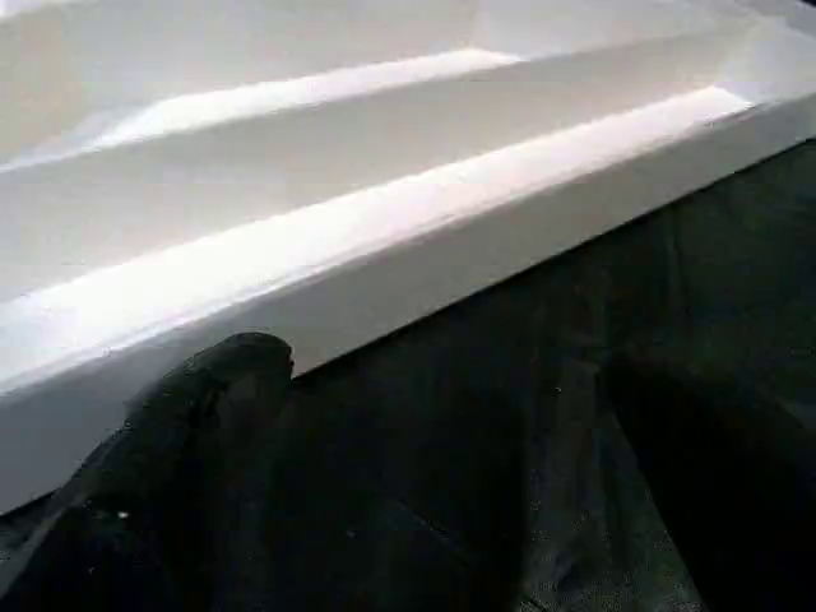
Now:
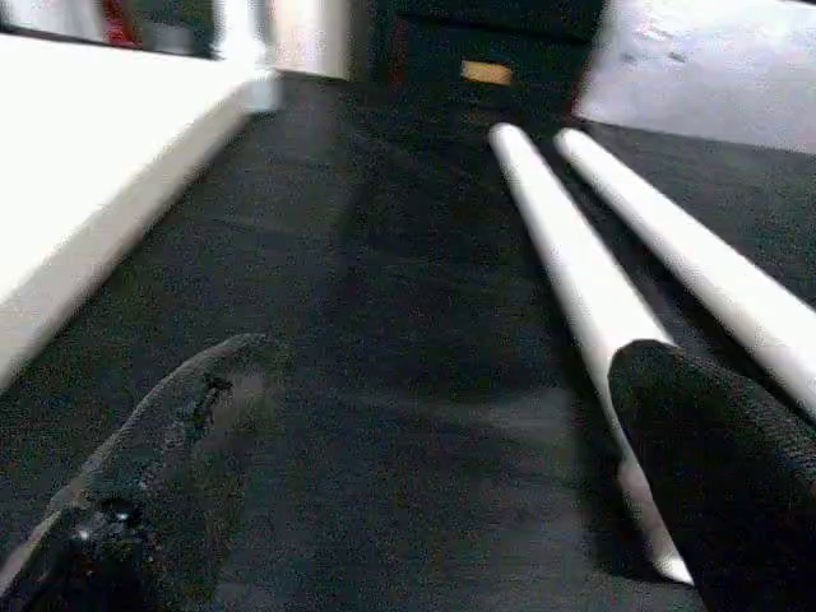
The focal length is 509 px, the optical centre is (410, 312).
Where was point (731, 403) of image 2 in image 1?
on the gripper
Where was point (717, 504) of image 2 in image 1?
on the gripper
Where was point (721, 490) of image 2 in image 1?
on the gripper
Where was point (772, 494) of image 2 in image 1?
on the gripper
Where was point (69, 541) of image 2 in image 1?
on the gripper
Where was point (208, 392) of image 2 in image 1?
on the gripper
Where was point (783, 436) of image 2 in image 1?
on the gripper
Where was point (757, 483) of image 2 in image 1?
on the gripper
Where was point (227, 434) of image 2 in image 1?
on the gripper
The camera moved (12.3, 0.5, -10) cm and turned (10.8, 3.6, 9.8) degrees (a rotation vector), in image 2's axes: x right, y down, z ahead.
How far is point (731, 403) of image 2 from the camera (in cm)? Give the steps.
Same point in image 1: it moves with the camera, so can't triangulate
Depth ≈ 7.4 cm
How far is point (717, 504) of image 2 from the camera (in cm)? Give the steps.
Same point in image 1: it moves with the camera, so can't triangulate
Depth ≈ 7.6 cm
